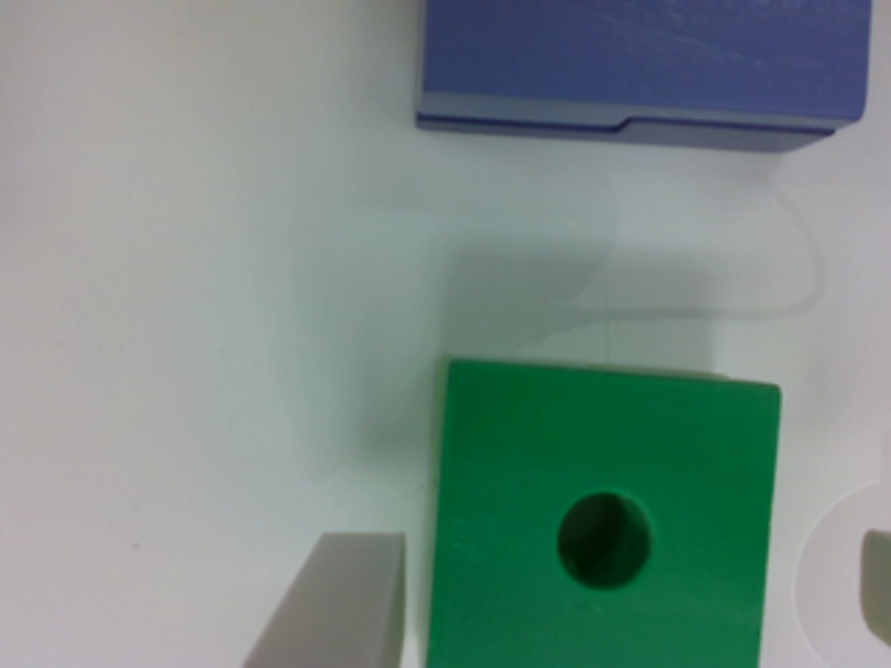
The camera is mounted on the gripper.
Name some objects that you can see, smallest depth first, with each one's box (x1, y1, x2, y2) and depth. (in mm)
- blue box: [418, 0, 872, 150], 144 mm
- green square block: [429, 362, 780, 668], 152 mm

